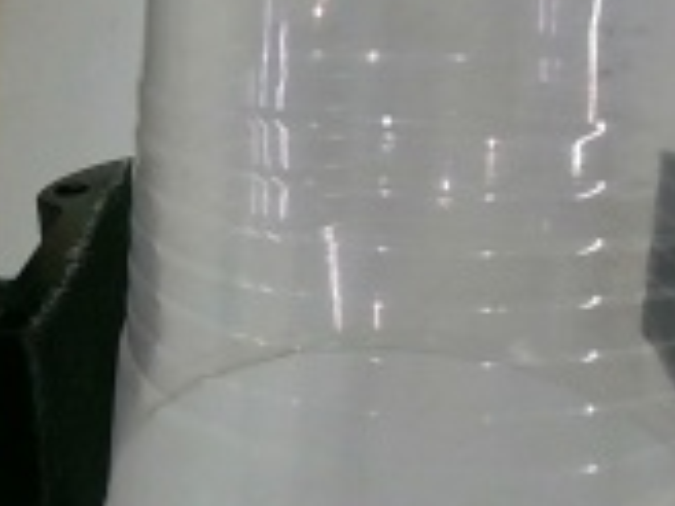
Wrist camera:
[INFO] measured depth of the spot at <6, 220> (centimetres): 20.1
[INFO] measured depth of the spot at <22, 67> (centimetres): 20.2
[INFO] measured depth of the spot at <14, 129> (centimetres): 20.1
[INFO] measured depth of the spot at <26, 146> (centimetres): 20.1
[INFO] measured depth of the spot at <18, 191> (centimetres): 20.1
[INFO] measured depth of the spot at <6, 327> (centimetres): 7.0
